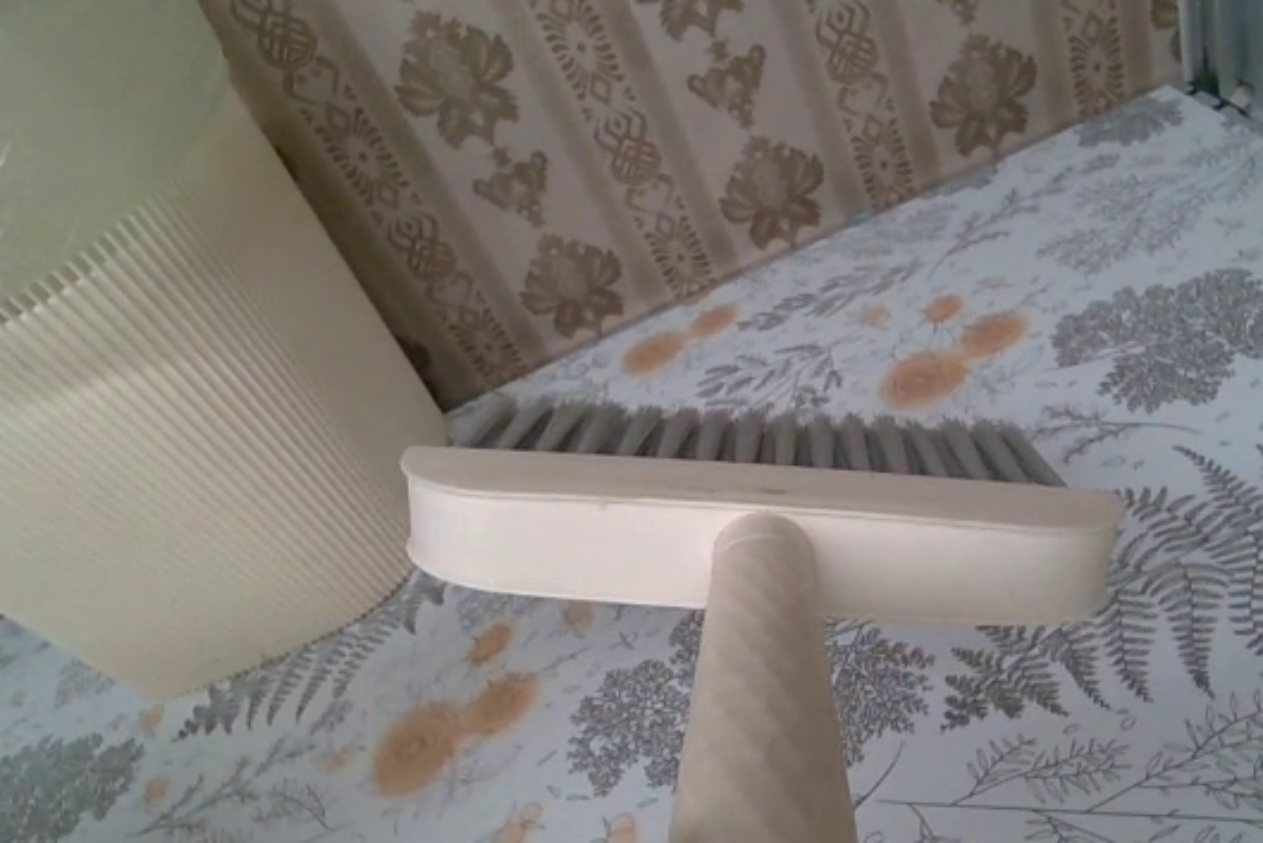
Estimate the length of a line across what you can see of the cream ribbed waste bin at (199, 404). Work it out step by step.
Actual size ~ 30.9 cm
Edges: (208, 29), (208, 681)
Size in the image = 681 - 29 = 652 px
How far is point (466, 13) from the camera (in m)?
0.499
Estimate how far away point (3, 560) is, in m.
0.407
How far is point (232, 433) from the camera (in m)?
0.401
